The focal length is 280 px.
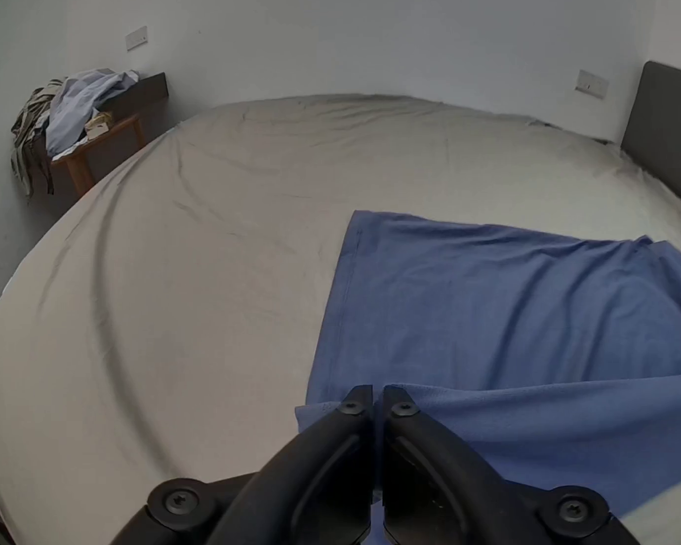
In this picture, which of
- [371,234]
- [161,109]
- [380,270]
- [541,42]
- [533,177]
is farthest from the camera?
[161,109]

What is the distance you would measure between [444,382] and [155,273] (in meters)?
0.36

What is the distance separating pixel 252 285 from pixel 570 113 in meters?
1.38

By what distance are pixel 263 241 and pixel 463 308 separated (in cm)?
25.8

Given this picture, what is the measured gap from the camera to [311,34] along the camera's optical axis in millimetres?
857

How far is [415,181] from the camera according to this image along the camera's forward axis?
0.46m

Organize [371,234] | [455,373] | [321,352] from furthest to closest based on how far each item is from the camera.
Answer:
[371,234] > [321,352] > [455,373]

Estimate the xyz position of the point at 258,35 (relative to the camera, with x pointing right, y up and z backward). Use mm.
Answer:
(-390, 978, -878)

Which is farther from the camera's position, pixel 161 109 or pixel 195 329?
pixel 161 109

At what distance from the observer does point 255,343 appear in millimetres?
255

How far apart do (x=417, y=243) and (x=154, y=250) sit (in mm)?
376

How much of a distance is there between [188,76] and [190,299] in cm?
135.0

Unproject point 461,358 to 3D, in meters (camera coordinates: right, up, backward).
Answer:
(0.106, -0.078, -0.227)

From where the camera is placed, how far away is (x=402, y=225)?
370mm

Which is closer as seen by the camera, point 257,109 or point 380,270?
point 380,270

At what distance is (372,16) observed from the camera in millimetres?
766

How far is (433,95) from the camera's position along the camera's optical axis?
0.94 metres

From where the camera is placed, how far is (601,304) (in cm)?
24.4

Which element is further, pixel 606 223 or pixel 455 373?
pixel 606 223

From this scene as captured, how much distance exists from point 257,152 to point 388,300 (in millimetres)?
502

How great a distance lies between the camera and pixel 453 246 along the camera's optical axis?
1.097 ft

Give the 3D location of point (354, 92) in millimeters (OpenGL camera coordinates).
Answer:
(34, 738, -1006)

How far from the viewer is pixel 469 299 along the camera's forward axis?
27.3 centimetres
